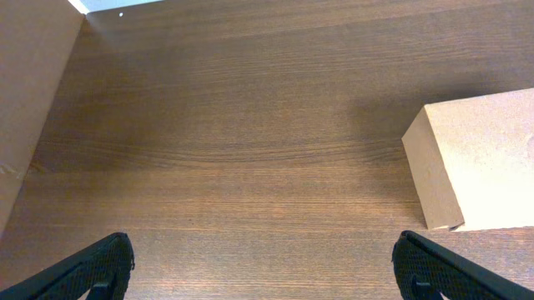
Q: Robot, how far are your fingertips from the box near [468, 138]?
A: About 11.3 inches straight-line.
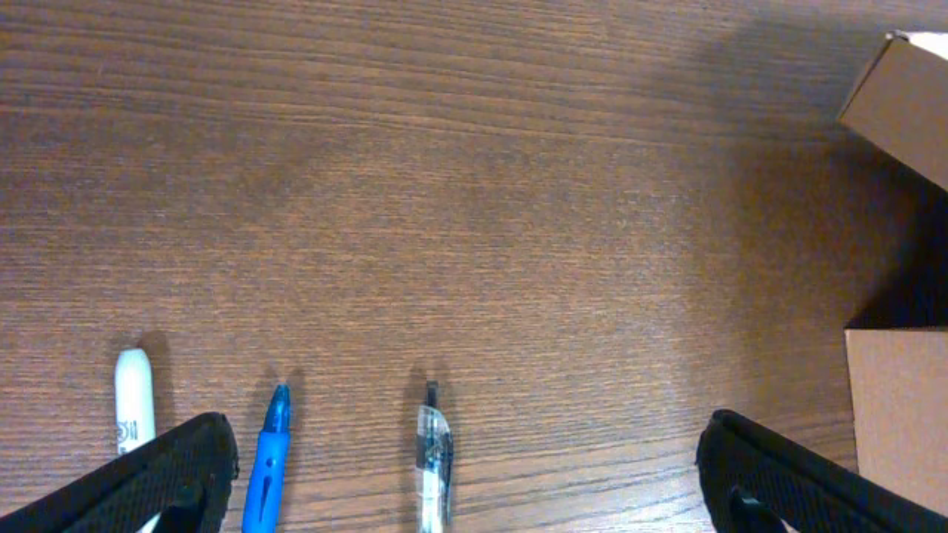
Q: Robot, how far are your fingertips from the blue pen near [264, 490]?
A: About 4.6 inches straight-line.
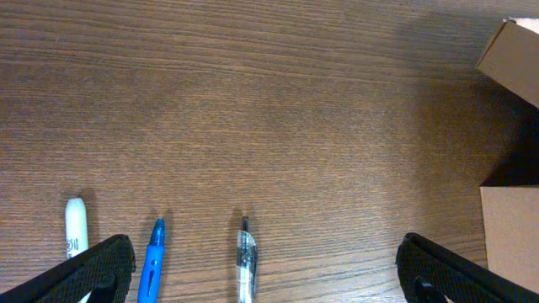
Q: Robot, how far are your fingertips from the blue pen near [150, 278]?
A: About 4.6 inches straight-line.
